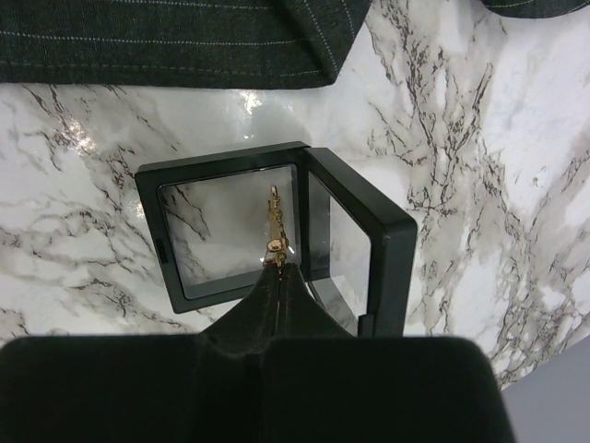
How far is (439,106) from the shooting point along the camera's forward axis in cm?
17.0

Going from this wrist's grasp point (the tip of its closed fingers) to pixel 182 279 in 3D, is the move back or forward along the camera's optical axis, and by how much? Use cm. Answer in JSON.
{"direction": "forward", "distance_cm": 2.0}

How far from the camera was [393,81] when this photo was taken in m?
0.157

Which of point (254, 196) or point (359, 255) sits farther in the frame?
point (359, 255)

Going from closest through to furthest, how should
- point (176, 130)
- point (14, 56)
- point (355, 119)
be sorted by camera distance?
point (14, 56)
point (176, 130)
point (355, 119)

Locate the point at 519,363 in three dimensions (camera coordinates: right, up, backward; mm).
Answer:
(197, -124, -318)

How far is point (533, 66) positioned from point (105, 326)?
0.794ft

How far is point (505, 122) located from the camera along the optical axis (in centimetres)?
18.8

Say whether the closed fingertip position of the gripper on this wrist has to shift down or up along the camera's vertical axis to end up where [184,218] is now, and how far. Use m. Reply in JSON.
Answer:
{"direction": "up", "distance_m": 0.022}

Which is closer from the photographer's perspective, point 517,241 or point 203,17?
point 203,17

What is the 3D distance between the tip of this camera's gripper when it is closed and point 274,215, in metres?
0.024

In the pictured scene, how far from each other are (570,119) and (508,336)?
0.175m

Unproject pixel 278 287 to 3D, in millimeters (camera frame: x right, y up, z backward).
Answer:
(-6, -20, -114)

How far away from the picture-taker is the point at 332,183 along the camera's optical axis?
0.120 meters

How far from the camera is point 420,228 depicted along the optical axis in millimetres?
203

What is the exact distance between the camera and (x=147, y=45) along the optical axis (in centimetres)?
11.7

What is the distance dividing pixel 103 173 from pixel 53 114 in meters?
0.025

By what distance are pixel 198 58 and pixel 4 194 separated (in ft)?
0.281

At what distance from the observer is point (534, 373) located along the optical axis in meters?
0.370

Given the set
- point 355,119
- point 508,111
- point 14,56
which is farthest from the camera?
point 508,111

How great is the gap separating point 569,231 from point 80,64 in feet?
0.977

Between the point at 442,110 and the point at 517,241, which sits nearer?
the point at 442,110

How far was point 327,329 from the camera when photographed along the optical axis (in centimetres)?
8.1

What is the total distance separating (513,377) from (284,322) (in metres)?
0.335

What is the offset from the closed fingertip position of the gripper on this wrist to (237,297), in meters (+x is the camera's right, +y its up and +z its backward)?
(-0.023, -0.016, -0.025)

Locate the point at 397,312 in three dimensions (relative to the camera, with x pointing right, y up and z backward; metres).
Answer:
(0.028, -0.025, -0.102)

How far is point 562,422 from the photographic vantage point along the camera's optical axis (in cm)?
33.9
